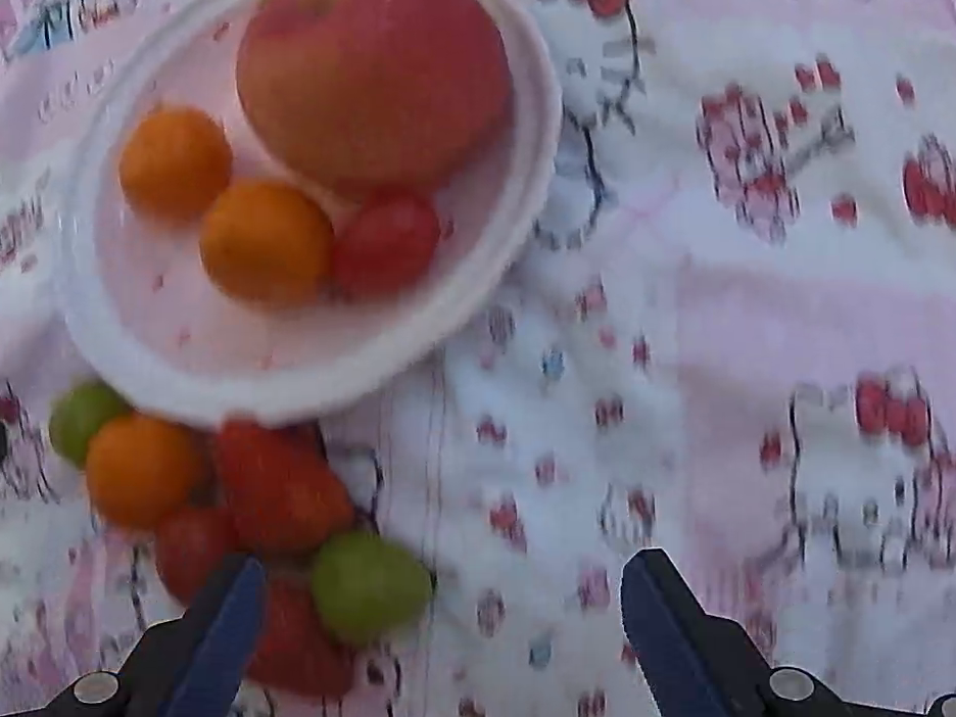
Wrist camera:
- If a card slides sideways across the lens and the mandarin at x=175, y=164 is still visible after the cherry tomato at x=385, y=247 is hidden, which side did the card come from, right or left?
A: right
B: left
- A
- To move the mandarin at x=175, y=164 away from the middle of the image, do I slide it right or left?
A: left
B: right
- A
